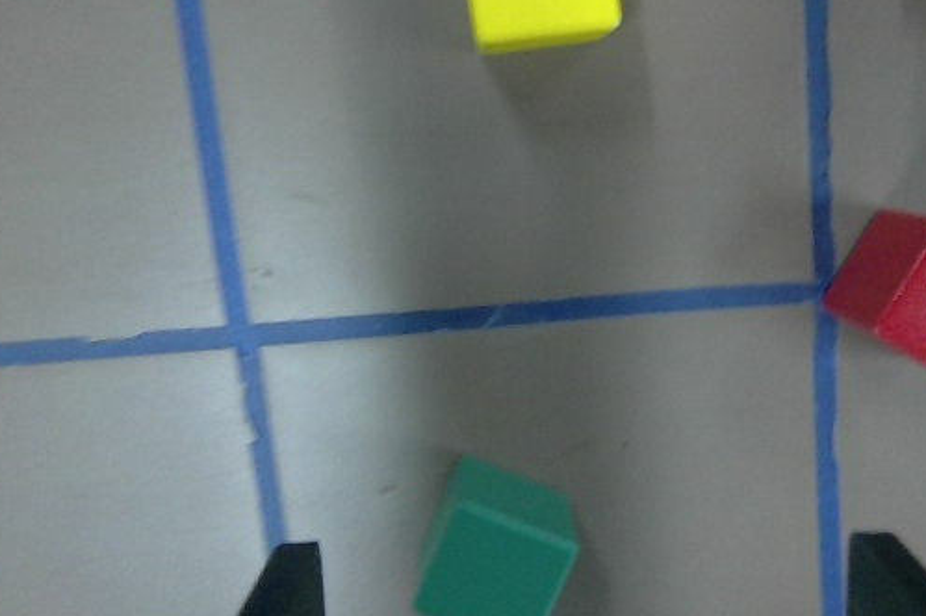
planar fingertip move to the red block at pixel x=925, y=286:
right by 14 cm / up by 3 cm
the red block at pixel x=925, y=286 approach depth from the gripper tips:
16 cm
